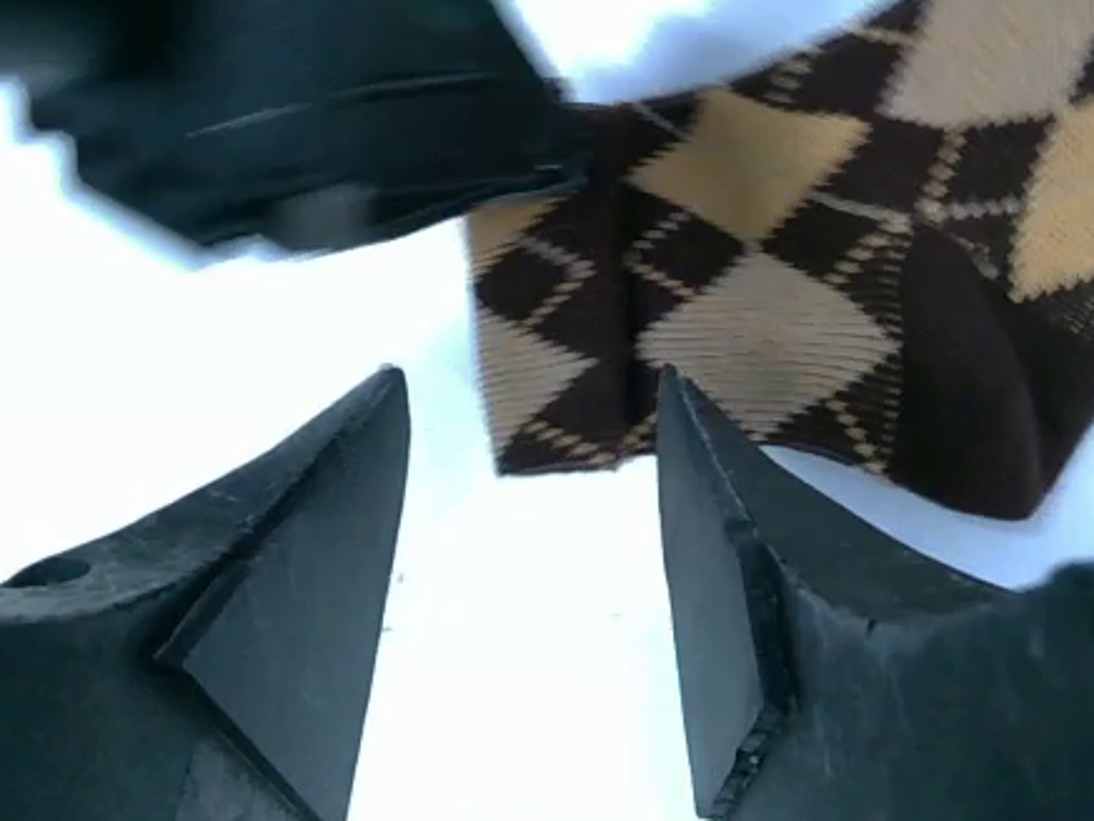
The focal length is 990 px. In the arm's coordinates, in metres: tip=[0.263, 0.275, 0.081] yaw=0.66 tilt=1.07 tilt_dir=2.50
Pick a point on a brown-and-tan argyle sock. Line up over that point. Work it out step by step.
Brown-and-tan argyle sock: pixel (912, 244)
Spot straight below the gripper: (686, 403)
Offset right in the image ~ 0.048 m
Offset up in the image ~ 0.031 m
Image right, in the arm's axes = (cos(yaw), sin(yaw)) = (cos(0.66), sin(0.66)) = (0.790, 0.613)
Image up, in the arm's axes = (-sin(yaw), cos(yaw)) = (-0.613, 0.790)
Move = offset right * image right + offset up * image up = 0.048 * (0.790, 0.613) + 0.031 * (-0.613, 0.790) = (0.019, 0.054) m
Goal = tip + move = (0.263, 0.275) + (0.019, 0.054) = (0.282, 0.329) m
Distance to move = sqrt(0.019**2 + 0.054**2) = 0.057 m
Already lined up (within 0.02 m)? 0.057 >= 0.02, so no
